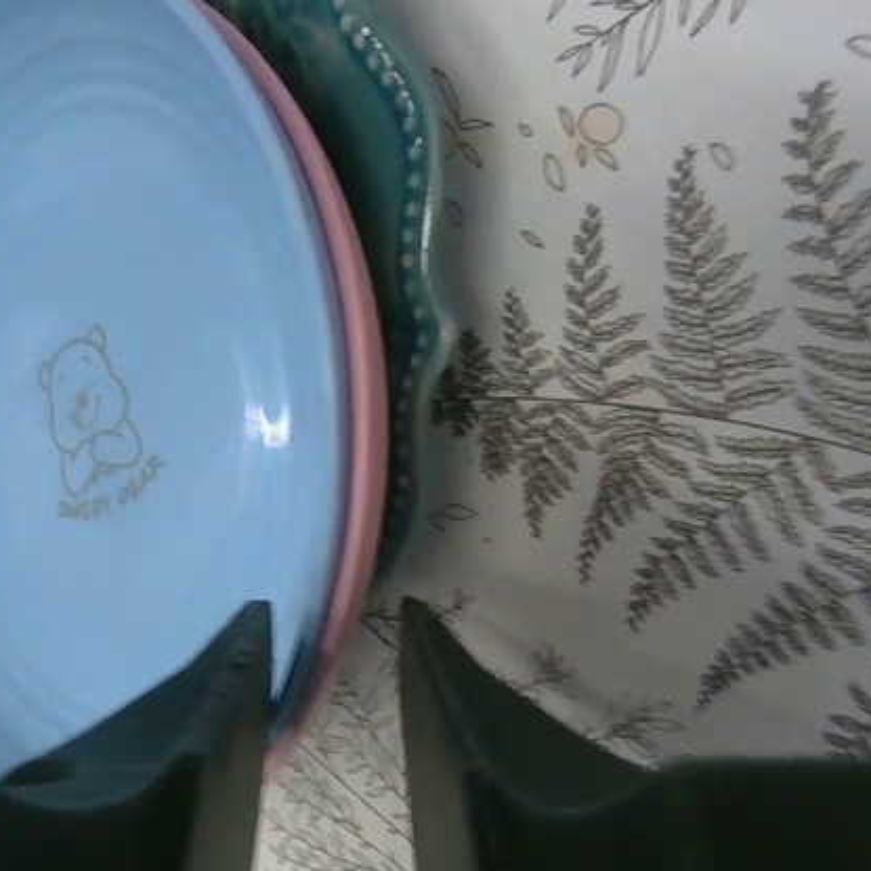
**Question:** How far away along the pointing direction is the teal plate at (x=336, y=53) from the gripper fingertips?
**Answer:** 7.7 cm

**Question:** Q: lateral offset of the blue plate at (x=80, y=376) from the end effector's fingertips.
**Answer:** left 6.5 cm

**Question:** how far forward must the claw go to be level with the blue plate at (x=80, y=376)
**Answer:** 7.6 cm

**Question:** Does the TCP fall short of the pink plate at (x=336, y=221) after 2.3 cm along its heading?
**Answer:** yes

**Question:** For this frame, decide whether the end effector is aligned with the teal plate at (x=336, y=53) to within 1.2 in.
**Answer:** no

